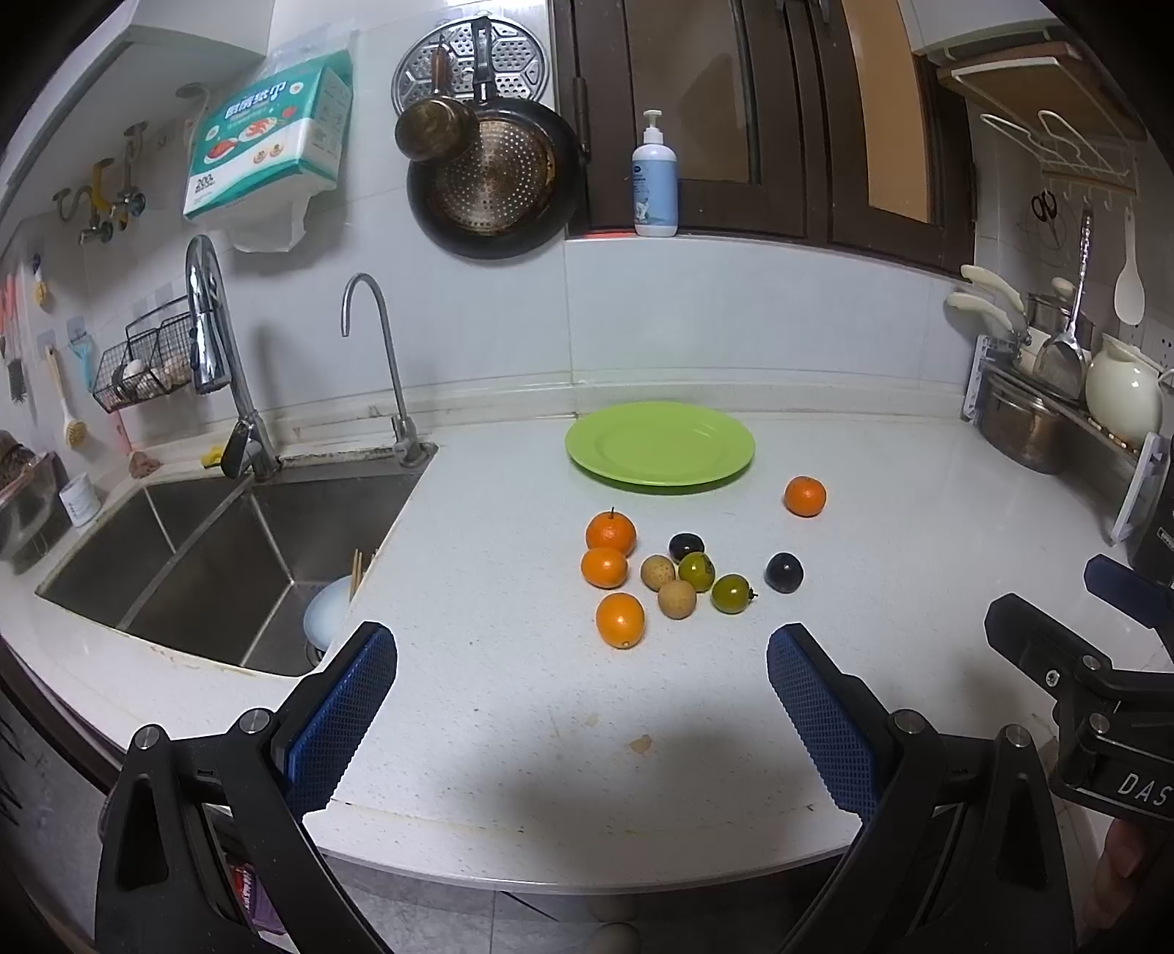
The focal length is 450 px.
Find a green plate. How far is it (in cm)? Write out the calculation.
Location: (659, 442)
Endpoints: (566, 447), (755, 447)
Span in the image = 755 − 566 = 189 px
True span ≈ 21.3 cm
Depth = focal length × true span / span in the image = 450 × 21.3 / 189 = 50.7 cm
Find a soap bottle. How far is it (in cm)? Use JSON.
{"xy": [655, 188], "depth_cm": 47.3}
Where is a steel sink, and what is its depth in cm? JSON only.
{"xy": [199, 558], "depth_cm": 44.7}
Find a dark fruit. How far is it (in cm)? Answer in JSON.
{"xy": [684, 545], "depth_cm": 34.0}
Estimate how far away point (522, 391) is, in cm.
61.0
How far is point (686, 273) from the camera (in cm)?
53.0
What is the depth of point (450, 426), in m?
0.63
